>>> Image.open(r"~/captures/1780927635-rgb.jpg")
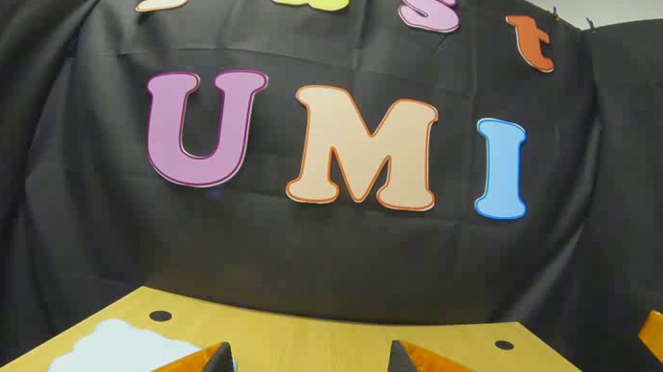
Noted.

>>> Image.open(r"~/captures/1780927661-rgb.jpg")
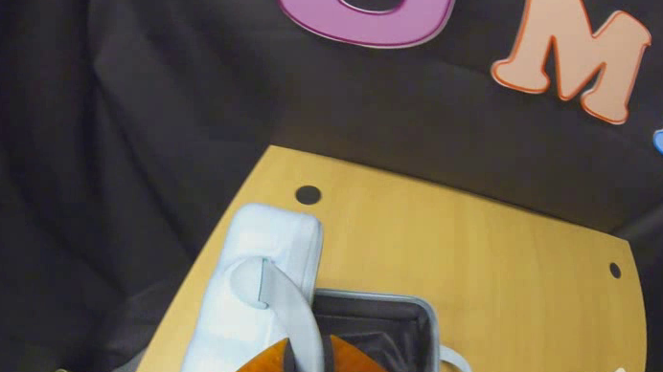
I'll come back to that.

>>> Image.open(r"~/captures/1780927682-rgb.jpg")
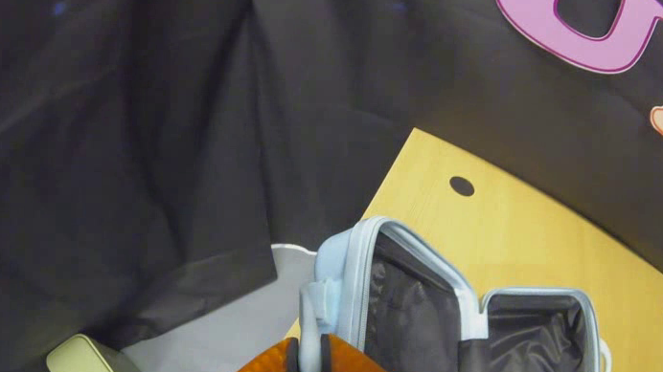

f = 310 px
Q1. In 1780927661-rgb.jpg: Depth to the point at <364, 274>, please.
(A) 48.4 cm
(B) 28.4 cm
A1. A

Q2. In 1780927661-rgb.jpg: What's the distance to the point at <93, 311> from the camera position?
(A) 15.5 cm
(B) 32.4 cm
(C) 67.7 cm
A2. C

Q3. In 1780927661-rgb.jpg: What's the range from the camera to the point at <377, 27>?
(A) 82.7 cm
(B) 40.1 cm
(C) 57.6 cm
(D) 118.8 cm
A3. B

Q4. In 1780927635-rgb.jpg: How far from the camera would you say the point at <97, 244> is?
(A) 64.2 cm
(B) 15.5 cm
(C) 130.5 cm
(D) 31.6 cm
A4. A

